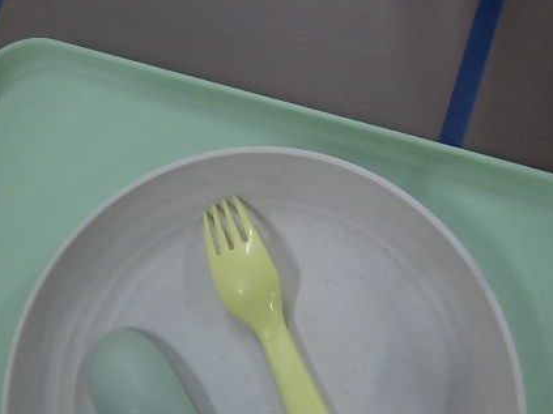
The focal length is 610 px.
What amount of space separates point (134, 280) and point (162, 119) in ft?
0.25

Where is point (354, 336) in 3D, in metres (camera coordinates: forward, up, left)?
(0.241, -0.052, -0.031)

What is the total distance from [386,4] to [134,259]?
159 mm

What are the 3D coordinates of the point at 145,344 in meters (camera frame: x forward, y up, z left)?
(0.247, -0.056, 0.053)

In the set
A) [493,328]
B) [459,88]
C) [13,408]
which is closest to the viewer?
[493,328]

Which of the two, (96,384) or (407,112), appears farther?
(407,112)

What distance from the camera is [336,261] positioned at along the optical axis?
0.812ft

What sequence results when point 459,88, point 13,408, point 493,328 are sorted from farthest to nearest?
1. point 459,88
2. point 13,408
3. point 493,328

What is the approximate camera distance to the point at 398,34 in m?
0.27

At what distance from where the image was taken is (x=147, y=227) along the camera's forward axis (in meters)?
0.26

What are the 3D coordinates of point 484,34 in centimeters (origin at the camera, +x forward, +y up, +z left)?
(26.4, 7.5, -9.0)

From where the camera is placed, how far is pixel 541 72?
25.7cm

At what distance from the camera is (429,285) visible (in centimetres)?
23.2

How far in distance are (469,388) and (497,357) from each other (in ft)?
0.06

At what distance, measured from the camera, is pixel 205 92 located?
276 mm

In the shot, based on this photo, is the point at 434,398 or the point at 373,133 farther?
the point at 373,133

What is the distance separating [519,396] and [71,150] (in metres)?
0.22

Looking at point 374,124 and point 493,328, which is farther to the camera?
point 374,124

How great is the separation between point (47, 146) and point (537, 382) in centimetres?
24.0

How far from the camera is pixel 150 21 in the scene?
29.8cm

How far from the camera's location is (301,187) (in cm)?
24.9

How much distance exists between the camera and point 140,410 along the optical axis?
0.23 meters

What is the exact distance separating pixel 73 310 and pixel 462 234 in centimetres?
16.5
